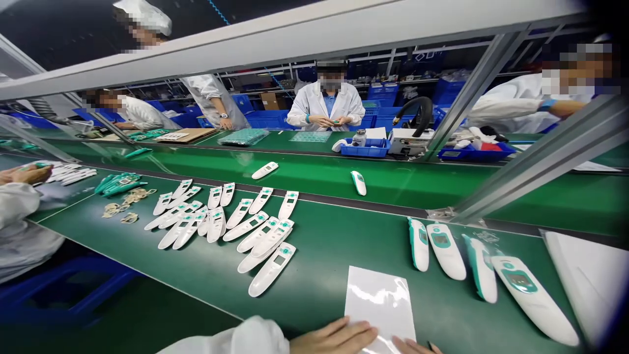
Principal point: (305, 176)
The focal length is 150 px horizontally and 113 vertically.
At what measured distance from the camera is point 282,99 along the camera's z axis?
10.335ft

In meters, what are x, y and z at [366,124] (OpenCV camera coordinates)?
(0.699, -0.792, 1.758)

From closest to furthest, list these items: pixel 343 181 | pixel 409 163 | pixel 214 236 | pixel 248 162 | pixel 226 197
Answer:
pixel 214 236 < pixel 226 197 < pixel 409 163 < pixel 343 181 < pixel 248 162

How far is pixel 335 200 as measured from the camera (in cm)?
49.0

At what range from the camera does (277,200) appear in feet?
1.752

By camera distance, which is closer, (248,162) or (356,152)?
(356,152)

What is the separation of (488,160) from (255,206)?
3.045 ft

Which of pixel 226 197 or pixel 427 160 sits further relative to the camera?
pixel 427 160

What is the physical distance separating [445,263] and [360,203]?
9.19 inches

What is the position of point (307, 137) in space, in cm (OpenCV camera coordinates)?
(1.3, -32.9, 96.8)

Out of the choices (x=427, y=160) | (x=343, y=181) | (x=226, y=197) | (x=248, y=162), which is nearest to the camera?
(x=226, y=197)

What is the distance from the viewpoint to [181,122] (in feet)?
10.954

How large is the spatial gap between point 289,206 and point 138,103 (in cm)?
203.7

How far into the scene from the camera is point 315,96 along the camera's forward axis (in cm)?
102.3

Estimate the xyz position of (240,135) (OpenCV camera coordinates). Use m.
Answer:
(-0.433, -0.367, 1.021)

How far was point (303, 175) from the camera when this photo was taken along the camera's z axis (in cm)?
92.6

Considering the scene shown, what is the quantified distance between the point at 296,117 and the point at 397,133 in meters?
0.664

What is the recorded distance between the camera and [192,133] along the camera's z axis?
1.259 metres

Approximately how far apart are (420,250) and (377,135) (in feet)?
2.317

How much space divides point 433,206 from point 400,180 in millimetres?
313

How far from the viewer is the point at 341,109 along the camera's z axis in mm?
1076

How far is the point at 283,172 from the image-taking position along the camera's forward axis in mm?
990
